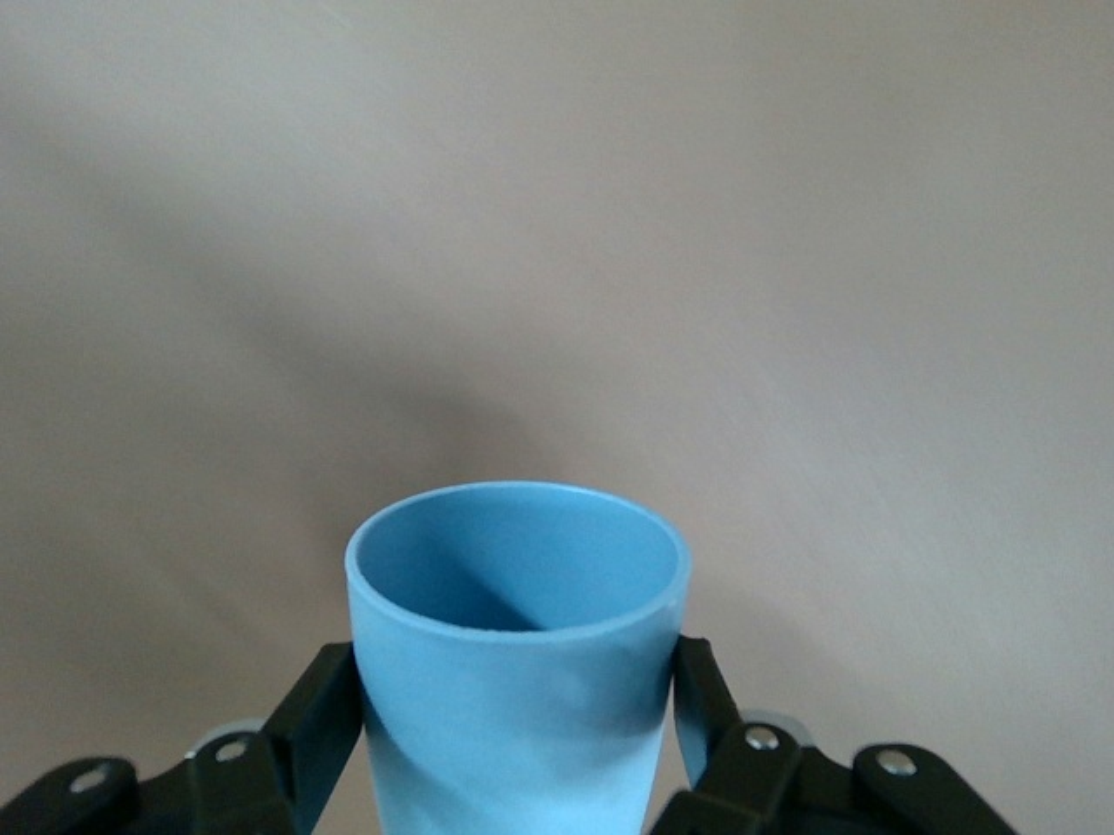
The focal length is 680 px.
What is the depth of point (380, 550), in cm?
17.2
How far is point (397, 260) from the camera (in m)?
0.309
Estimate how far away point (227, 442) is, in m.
0.321
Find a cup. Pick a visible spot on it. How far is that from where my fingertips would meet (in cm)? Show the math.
Where the fingertips would meet: at (516, 665), depth ~ 16.4 cm
Cup: at (516, 607), depth ~ 20.0 cm
Forward = object depth - fingertip depth = 20.0 - 16.4 = 3.6 cm
Right of the fingertips ~ -0.3 cm
Down from the fingertips ~ -0.4 cm
Total distance = sqrt(forward**2 + right**2 + down**2) = sqrt(3.6**2 + (-0.3)**2 + (-0.4)**2) = 3.6 cm
